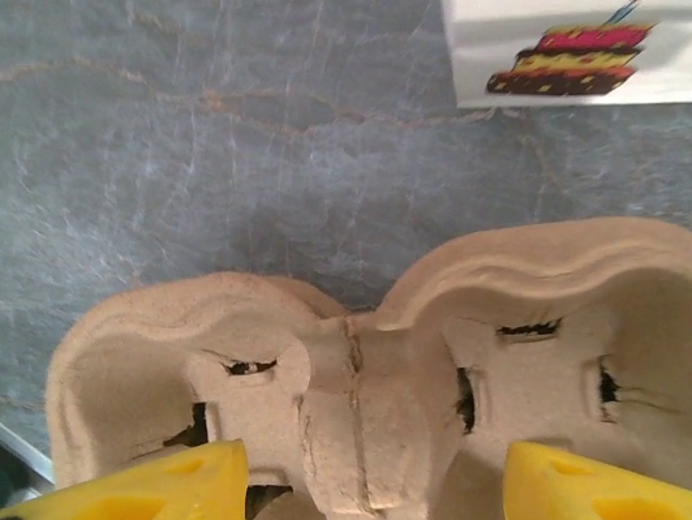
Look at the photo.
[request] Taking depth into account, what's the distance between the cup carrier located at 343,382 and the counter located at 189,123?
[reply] 15.2 centimetres
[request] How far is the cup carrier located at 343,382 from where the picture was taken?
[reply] 13.7 centimetres
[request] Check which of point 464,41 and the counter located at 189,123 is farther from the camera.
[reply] the counter located at 189,123
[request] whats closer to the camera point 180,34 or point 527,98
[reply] point 527,98
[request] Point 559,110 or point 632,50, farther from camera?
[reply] point 559,110
